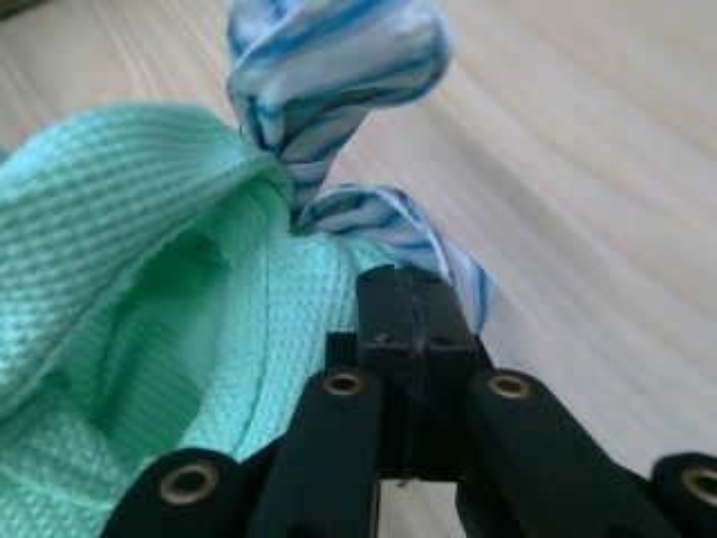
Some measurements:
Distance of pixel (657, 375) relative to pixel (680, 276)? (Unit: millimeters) 31mm
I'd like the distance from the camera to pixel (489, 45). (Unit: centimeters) 18.8cm
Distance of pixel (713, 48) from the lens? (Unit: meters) 0.180m
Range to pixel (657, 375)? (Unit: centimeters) 12.8cm
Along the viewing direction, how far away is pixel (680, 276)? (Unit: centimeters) 14.0cm
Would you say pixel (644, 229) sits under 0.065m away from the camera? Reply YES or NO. NO
